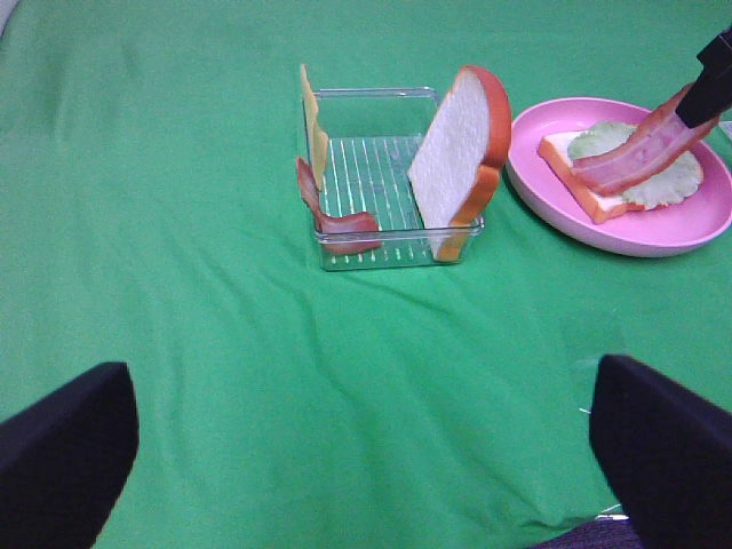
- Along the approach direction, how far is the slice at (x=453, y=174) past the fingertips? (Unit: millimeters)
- 332 millimeters
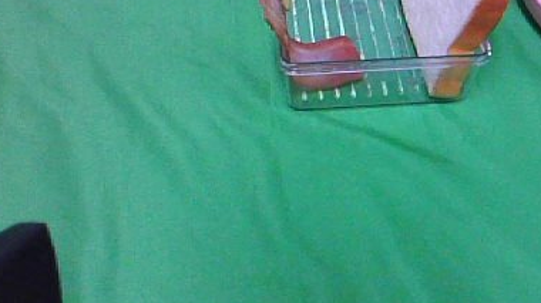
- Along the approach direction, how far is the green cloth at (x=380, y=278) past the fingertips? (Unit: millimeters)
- 223 millimeters
